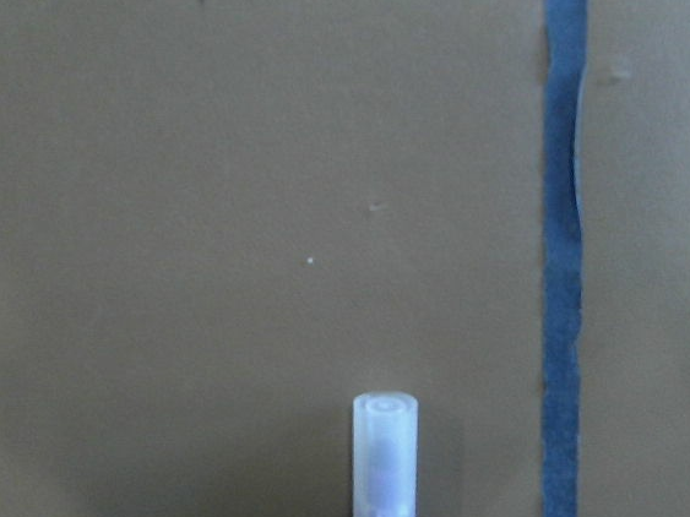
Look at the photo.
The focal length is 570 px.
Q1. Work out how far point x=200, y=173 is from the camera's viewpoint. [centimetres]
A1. 13.4 cm.

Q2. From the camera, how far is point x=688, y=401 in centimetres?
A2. 15.0 cm.

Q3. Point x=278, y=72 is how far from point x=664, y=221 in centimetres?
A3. 10.1 cm.

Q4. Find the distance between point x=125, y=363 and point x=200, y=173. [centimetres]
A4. 5.1 cm.

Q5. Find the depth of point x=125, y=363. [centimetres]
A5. 14.0 cm.

